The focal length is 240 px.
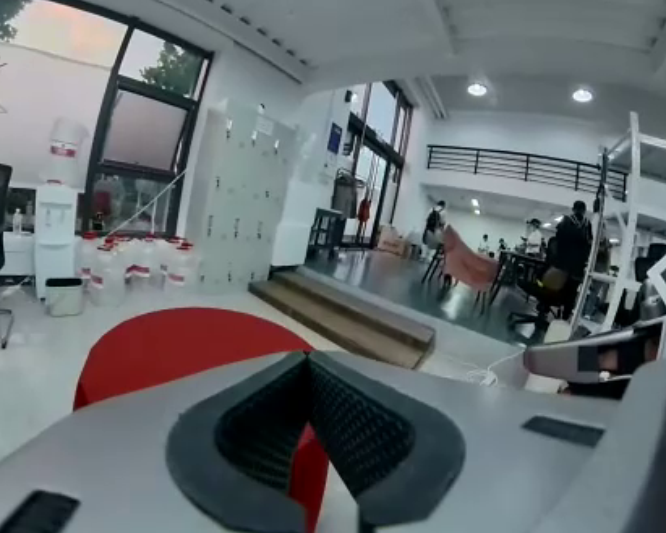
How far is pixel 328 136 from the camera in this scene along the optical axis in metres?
3.35

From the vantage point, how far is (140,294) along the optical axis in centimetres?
170.6

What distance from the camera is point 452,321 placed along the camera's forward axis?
2079 millimetres

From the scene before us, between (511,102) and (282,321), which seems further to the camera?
(511,102)

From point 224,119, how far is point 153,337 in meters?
1.99

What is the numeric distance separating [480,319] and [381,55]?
2.92 m

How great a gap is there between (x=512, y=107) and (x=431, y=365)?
6.79 meters

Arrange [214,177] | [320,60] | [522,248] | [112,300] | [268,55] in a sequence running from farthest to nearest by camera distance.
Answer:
[522,248]
[320,60]
[268,55]
[214,177]
[112,300]

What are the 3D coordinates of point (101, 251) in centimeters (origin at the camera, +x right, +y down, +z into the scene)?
(-162.1, -5.5, 127.9)

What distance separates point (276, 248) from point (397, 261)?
2717mm

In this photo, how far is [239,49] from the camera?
1.89 meters

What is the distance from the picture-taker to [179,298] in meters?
1.86

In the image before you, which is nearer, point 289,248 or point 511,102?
point 289,248

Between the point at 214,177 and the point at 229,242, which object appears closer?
the point at 214,177

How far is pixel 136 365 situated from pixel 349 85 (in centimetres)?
320.3

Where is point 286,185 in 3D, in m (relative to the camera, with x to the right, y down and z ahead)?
(-0.500, -0.871, 2.482)

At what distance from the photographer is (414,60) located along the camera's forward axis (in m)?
1.91

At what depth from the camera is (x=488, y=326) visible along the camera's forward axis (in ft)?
6.83

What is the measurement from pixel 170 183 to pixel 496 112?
745.4 cm

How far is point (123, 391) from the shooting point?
0.965ft

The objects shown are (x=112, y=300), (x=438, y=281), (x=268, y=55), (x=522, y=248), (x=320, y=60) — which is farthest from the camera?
(x=522, y=248)

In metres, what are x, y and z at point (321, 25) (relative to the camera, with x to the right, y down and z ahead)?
(-0.044, -2.369, 1.727)

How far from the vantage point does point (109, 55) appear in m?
1.15
